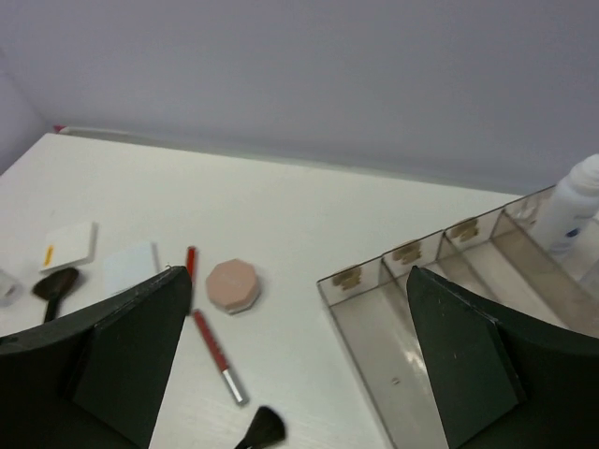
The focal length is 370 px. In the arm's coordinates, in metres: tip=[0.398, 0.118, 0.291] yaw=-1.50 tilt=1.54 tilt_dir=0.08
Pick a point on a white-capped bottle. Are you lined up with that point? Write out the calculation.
White-capped bottle: pixel (573, 209)
Spot straight below the gripper: (337, 423)
Error right in the picture: about 0.246 m
Error up in the picture: about 0.161 m
Picture right, in the arm's axes = (cos(yaw), sin(yaw)) = (cos(-1.50), sin(-1.50)) = (0.071, -0.997)
Picture up, in the arm's axes = (-sin(yaw), cos(yaw)) = (0.997, 0.071)
Move = error right * picture right + error up * picture up = 0.246 * (0.071, -0.997) + 0.161 * (0.997, 0.071) = (0.178, -0.234) m
New position = tip + move = (0.398, 0.118) + (0.178, -0.234) = (0.576, -0.116) m
Length of the move = sqrt(0.178^2 + (-0.234)^2) = 0.294 m
Lined up (within 0.02 m)? 0.294 >= 0.02, so no
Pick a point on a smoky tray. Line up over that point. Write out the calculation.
Smoky tray: pixel (374, 319)
Spot straight below the gripper: (337, 423)
Error right in the picture: about 0.050 m
Error up in the picture: about 0.110 m
Picture right, in the arm's axes = (cos(yaw), sin(yaw)) = (cos(-1.50), sin(-1.50)) = (0.071, -0.997)
Picture up, in the arm's axes = (-sin(yaw), cos(yaw)) = (0.997, 0.071)
Move = error right * picture right + error up * picture up = 0.050 * (0.071, -0.997) + 0.110 * (0.997, 0.071) = (0.113, -0.042) m
New position = tip + move = (0.398, 0.118) + (0.113, -0.042) = (0.511, 0.076) m
Length of the move = sqrt(0.113^2 + (-0.042)^2) = 0.121 m
Lined up before moving (within 0.02 m)? 0.121 >= 0.02, so no
